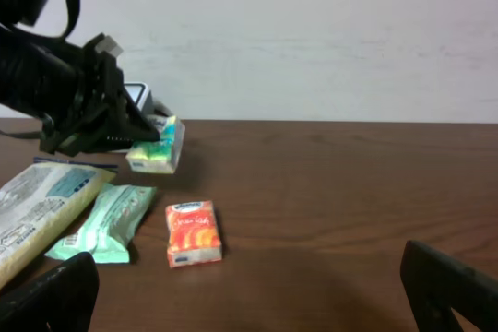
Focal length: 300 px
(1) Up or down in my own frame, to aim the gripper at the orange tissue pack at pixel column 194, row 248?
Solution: down
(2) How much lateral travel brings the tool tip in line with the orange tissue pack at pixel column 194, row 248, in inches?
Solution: left by 1.8
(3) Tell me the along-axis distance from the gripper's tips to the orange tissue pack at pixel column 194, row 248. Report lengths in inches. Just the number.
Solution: 6.1
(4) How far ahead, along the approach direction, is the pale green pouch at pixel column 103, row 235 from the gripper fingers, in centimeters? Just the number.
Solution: 16.3
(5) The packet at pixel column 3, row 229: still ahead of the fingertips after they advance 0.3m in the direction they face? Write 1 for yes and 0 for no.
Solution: 0
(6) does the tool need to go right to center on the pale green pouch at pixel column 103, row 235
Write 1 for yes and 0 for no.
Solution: 0
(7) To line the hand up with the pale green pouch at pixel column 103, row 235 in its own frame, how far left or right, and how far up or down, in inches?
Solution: left by 5.3, then down by 4.4
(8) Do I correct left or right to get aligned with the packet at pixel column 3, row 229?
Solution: left
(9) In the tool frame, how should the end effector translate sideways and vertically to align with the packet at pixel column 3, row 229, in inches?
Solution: left by 9.5, then down by 4.4
